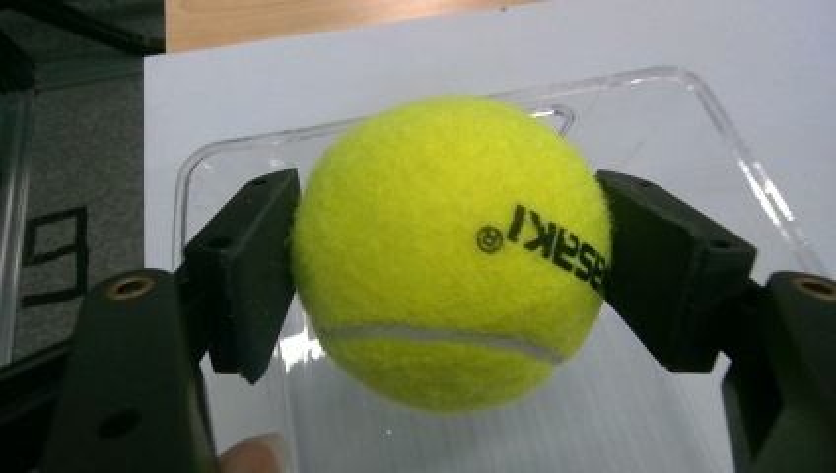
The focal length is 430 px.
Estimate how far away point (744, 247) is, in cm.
7.5
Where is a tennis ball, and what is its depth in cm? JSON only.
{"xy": [450, 237], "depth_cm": 7.7}
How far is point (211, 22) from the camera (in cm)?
27.4
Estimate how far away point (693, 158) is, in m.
0.213
